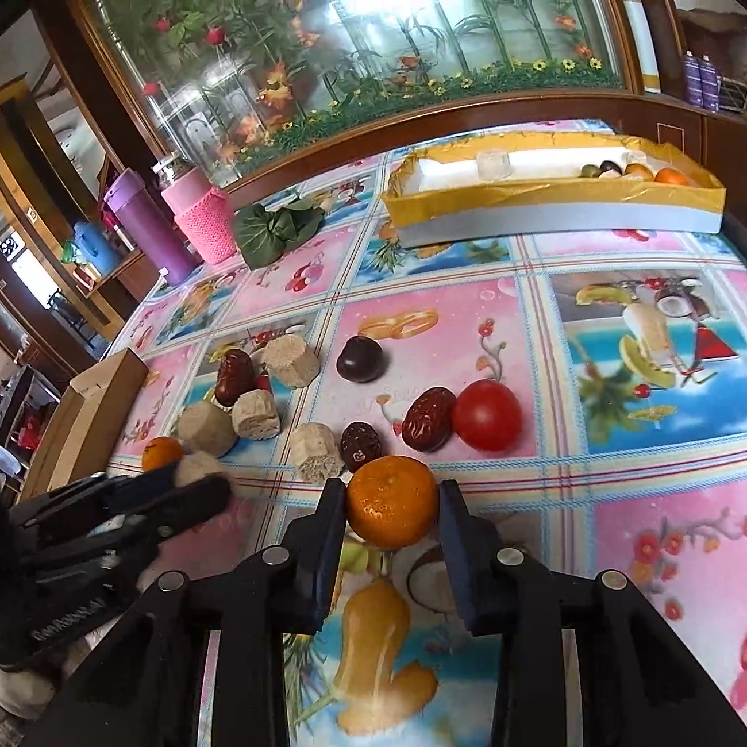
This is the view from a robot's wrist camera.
How wide is the red tomato at (x=486, y=421) where the fingers would close on it? (in m) Number only.
0.029
Depth of the red tomato at (x=486, y=421) from the viewer? (in m) Number only.
0.138
